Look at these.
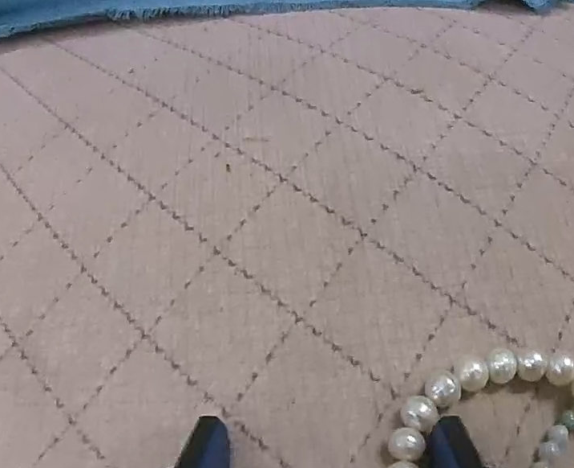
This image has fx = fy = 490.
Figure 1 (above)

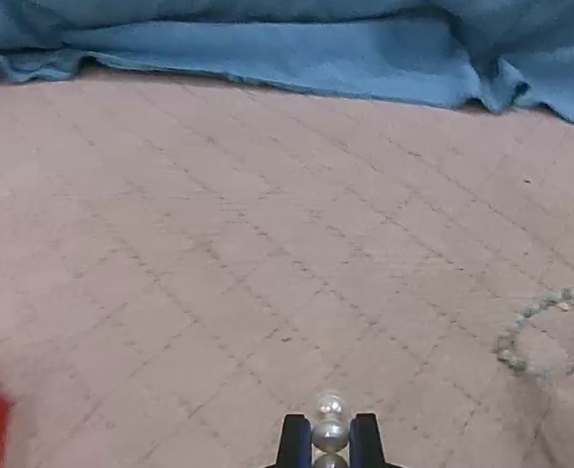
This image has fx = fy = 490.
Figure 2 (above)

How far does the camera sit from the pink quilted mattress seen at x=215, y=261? about 0.271 m
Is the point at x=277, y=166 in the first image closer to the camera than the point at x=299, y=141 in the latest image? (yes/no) yes
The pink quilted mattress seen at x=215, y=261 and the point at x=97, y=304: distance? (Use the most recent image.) about 0.069 m
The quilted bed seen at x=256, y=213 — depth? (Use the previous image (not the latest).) about 0.159 m
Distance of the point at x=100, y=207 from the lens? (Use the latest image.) about 0.298 m
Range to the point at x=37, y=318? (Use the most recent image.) about 0.237 m
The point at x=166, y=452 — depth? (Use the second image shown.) about 0.192 m
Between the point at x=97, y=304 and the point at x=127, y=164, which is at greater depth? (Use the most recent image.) the point at x=127, y=164
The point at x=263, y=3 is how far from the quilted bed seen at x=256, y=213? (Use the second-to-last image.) about 0.144 m
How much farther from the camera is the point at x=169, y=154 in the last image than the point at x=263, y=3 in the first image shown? 0.095 m
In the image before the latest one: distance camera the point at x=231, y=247 about 0.151 m
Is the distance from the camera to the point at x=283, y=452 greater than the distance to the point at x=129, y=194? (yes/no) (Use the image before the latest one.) no
